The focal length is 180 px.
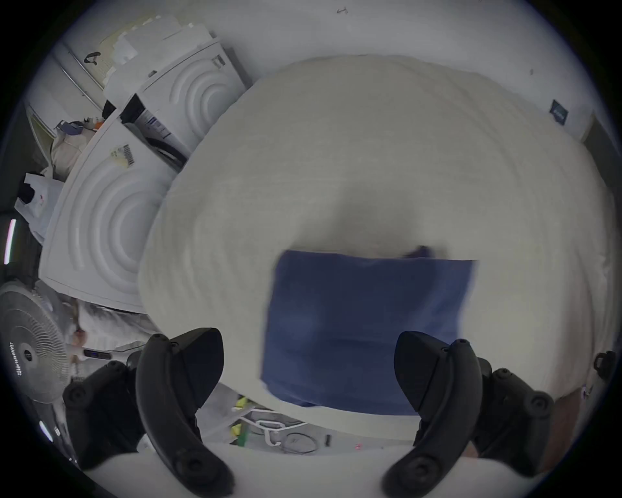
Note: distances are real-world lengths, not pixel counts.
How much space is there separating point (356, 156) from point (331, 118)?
138 mm

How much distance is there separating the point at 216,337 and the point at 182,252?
1.127 feet

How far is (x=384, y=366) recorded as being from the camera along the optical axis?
0.543 feet

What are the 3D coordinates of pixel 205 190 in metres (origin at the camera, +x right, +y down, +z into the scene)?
(-0.247, -0.137, 0.368)

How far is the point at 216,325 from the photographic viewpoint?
26.3 cm

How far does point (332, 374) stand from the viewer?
17.8 centimetres

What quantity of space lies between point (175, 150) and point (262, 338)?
77.0 centimetres

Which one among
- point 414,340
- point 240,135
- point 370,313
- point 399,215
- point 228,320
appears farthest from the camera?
point 240,135

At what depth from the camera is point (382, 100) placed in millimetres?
312

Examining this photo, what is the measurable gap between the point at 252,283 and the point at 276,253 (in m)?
0.058

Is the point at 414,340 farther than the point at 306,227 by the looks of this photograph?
No

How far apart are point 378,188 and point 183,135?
0.744 meters

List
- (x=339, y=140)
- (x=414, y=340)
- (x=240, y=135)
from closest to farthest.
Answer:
(x=414, y=340)
(x=339, y=140)
(x=240, y=135)

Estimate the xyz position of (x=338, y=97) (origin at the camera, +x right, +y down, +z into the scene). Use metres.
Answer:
(0.066, -0.378, 0.352)

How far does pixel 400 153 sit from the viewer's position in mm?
254

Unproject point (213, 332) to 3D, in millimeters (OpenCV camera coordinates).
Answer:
(-53, 45, 85)

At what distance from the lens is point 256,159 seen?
34.4 centimetres

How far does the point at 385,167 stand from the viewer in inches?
10.01

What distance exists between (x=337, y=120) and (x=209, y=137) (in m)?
0.431

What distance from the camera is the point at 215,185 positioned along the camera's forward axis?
36.0 cm

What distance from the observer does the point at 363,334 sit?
0.183 m

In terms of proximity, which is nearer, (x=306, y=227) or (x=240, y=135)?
(x=306, y=227)

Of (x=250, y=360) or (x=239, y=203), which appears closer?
(x=250, y=360)
